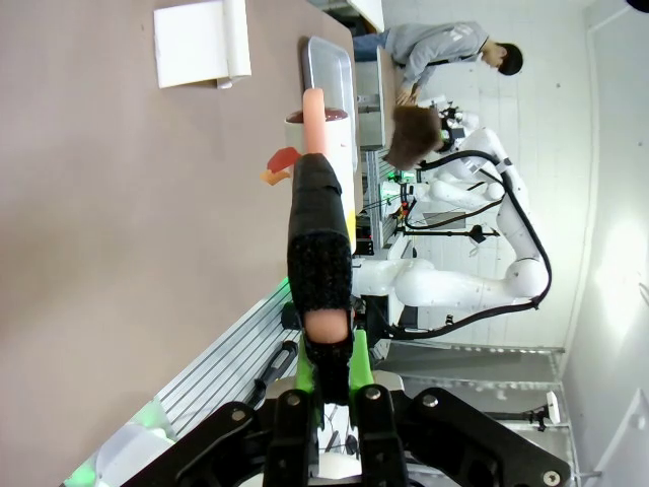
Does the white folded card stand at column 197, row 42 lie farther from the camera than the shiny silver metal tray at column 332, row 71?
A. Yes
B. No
B. No

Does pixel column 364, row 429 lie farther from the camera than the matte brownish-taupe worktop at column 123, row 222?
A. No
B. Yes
A. No

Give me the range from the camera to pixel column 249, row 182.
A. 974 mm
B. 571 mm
B. 571 mm

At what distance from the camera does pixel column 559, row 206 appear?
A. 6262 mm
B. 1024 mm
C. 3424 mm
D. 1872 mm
C. 3424 mm

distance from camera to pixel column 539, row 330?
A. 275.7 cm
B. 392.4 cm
B. 392.4 cm

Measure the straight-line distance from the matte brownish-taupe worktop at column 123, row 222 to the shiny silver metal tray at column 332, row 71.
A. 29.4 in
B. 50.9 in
A. 29.4 in

